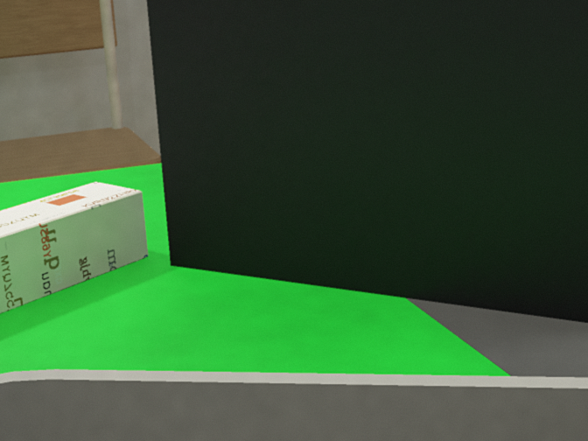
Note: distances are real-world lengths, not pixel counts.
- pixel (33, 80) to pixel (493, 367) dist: 2.535 m
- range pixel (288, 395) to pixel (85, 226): 0.331 m
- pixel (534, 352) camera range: 0.469 m
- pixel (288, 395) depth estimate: 0.271 m
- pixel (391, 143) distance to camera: 0.517 m
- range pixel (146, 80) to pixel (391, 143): 2.486 m
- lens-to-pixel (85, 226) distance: 0.579 m
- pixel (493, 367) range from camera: 0.457 m
